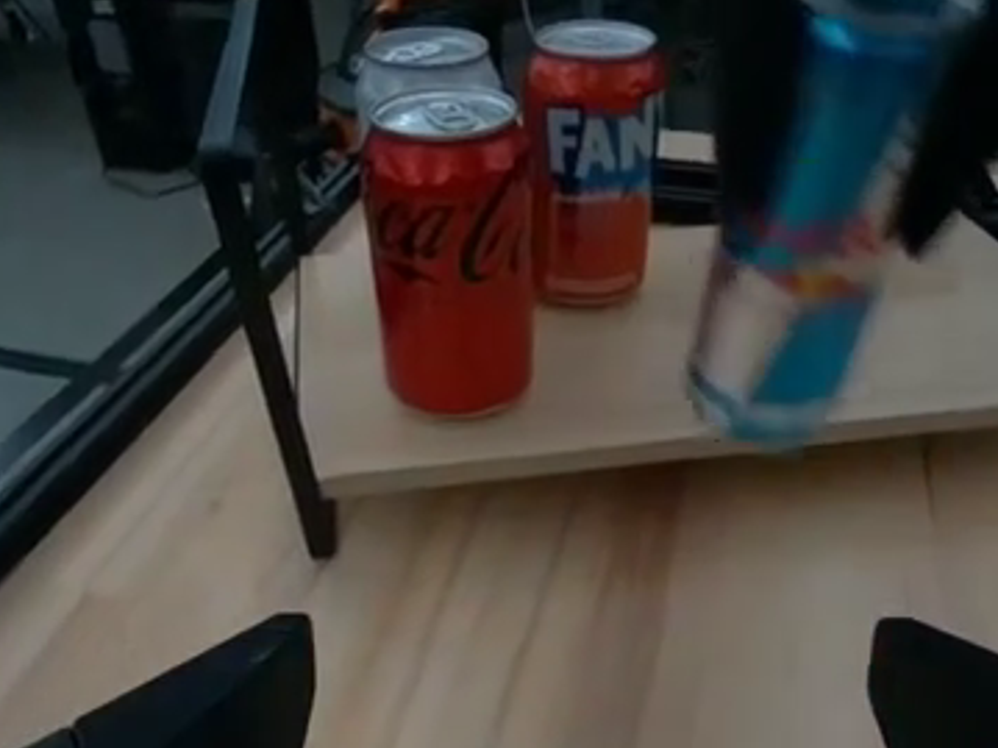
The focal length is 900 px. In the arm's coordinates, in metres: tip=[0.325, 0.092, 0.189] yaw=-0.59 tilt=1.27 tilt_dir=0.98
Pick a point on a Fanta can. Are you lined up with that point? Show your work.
Fanta can: at (593, 151)
Spot straight below the gripper: below the image
Offset right in the image: about 0.023 m
Offset up in the image: about 0.345 m
Image right, in the arm's axes = (cos(yaw), sin(yaw)) = (cos(-0.59), sin(-0.59)) = (0.831, -0.556)
Image up, in the arm's axes = (-sin(yaw), cos(yaw)) = (0.556, 0.831)
Move = offset right * image right + offset up * image up = 0.023 * (0.831, -0.556) + 0.345 * (0.556, 0.831) = (0.211, 0.274) m
New position = tip + move = (0.325, 0.092) + (0.211, 0.274) = (0.536, 0.366) m
Length of the move = sqrt(0.211^2 + 0.274^2) = 0.346 m
Lined up (within 0.02 m)? 0.346 >= 0.02, so no
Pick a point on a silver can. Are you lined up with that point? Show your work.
Silver can: at (426, 54)
Spot straight below the gripper: below the image
Offset right in the image: about -0.050 m
Offset up in the image: about 0.346 m
Image right, in the arm's axes = (cos(yaw), sin(yaw)) = (cos(-0.59), sin(-0.59)) = (0.831, -0.556)
Image up, in the arm's axes = (-sin(yaw), cos(yaw)) = (0.556, 0.831)
Move = offset right * image right + offset up * image up = -0.050 * (0.831, -0.556) + 0.346 * (0.556, 0.831) = (0.151, 0.315) m
New position = tip + move = (0.325, 0.092) + (0.151, 0.315) = (0.476, 0.407) m
Length of the move = sqrt(0.151^2 + 0.315^2) = 0.349 m
Lined up (within 0.02 m)? 0.349 >= 0.02, so no
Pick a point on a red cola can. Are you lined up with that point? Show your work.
Red cola can: at (454, 248)
Spot straight below the gripper: below the image
Offset right in the image: about -0.035 m
Offset up in the image: about 0.248 m
Image right, in the arm's axes = (cos(yaw), sin(yaw)) = (cos(-0.59), sin(-0.59)) = (0.831, -0.556)
Image up, in the arm's axes = (-sin(yaw), cos(yaw)) = (0.556, 0.831)
Move = offset right * image right + offset up * image up = -0.035 * (0.831, -0.556) + 0.248 * (0.556, 0.831) = (0.109, 0.226) m
New position = tip + move = (0.325, 0.092) + (0.109, 0.226) = (0.434, 0.318) m
Length of the move = sqrt(0.109^2 + 0.226^2) = 0.251 m
Lined up (within 0.02 m)? 0.251 >= 0.02, so no
